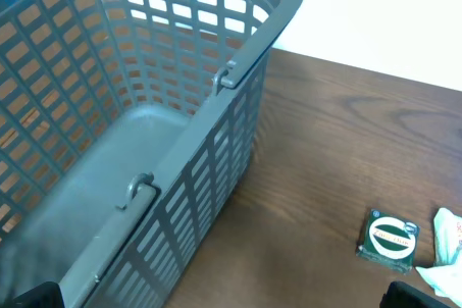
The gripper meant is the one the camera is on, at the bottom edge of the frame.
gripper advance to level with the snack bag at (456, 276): 22.9 centimeters
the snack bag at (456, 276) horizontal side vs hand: right
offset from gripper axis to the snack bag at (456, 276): right by 27.9 centimeters / down by 19.6 centimeters
